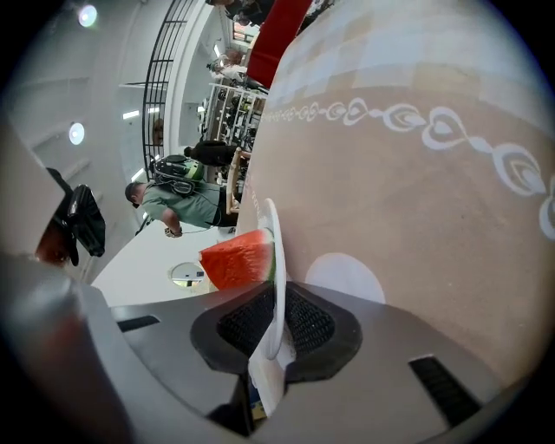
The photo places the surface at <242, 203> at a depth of 1.2 ft.
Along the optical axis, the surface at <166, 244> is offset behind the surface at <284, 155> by 6.7 ft.
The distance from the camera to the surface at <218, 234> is 8.0 ft.
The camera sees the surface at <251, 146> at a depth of 7.4 ft.
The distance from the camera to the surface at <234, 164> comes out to 2.2 ft.
